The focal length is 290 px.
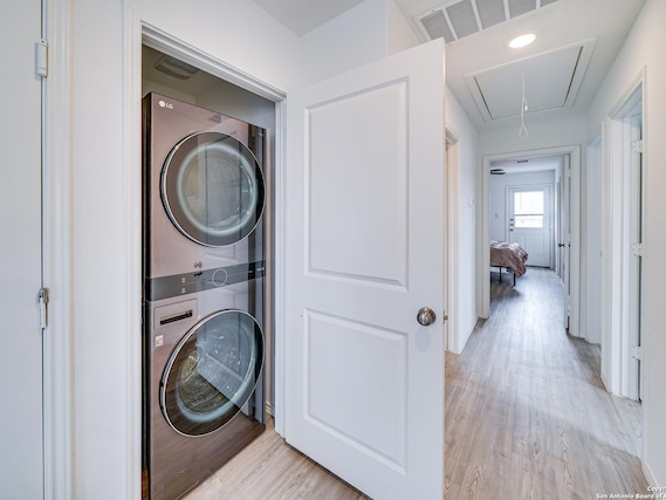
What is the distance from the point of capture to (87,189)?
905mm

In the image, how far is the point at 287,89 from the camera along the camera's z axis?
1.58 meters

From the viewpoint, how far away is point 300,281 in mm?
1514

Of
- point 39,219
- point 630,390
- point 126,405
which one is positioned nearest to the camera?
point 39,219

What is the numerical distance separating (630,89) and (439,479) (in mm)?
2415

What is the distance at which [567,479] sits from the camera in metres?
1.46

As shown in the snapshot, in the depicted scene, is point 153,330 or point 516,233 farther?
point 516,233

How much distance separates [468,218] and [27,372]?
354 cm

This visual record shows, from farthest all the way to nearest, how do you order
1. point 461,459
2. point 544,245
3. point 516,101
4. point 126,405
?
point 544,245, point 516,101, point 461,459, point 126,405

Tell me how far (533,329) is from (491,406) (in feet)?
6.41

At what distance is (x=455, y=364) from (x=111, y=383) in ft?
8.58

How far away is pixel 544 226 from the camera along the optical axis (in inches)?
304

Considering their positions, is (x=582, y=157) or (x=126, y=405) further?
(x=582, y=157)

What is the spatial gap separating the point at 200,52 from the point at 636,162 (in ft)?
9.25

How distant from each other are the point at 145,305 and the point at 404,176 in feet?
3.87

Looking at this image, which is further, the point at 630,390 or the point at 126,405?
the point at 630,390

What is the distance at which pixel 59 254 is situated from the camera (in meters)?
0.84

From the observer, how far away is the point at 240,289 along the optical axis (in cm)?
153

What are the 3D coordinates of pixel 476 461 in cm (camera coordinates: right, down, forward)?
(77, 114, 156)

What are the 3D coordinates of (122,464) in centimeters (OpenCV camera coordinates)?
(-76, 77, 100)

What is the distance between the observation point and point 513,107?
301 cm

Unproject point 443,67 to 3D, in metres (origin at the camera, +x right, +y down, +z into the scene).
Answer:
(0.40, -0.67, 1.06)

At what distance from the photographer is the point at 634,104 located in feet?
6.45
